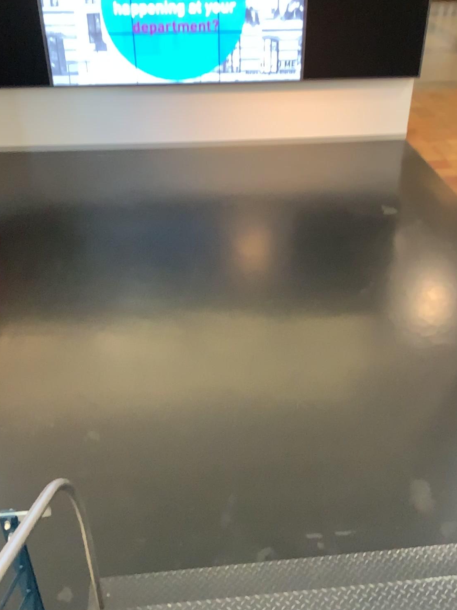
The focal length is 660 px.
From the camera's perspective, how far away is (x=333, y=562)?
3354mm

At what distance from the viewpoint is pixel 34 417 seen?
14.5 ft

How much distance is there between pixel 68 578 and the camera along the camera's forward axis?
3.36 m

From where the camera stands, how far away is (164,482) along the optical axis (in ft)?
13.0

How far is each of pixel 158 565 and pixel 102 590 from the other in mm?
324

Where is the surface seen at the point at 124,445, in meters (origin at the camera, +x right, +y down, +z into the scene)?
(-0.67, 0.90, 4.22)

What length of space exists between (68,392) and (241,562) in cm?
186

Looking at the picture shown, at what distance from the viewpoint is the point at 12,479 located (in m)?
3.95

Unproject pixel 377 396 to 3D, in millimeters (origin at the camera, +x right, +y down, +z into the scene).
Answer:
(1044, 639, 4603)

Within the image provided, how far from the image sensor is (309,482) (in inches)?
156

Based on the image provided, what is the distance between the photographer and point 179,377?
4804 millimetres

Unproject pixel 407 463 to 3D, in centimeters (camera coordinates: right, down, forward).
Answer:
(112, 99, 407)

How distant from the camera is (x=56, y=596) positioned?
3.22m

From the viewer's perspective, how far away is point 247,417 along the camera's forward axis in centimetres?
446
